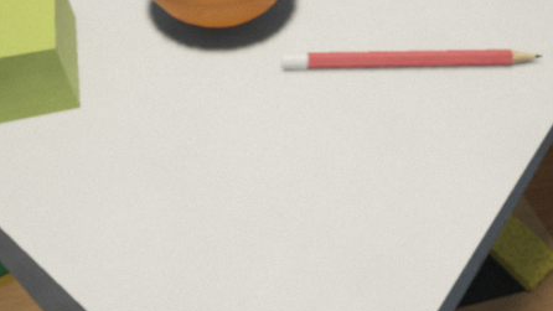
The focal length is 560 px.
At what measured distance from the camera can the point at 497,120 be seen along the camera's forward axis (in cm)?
25.3

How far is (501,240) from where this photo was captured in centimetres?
85.1

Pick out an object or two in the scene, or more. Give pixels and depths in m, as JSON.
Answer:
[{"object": "sponge", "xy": [523, 254], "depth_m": 0.838}, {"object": "block", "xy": [19, 41], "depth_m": 0.234}, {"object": "pencil", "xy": [403, 58], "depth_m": 0.268}]

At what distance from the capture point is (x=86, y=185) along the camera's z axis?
0.780 feet

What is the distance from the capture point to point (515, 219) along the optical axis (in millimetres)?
871

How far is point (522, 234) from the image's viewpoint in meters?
0.856

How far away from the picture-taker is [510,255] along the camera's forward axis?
0.837 m
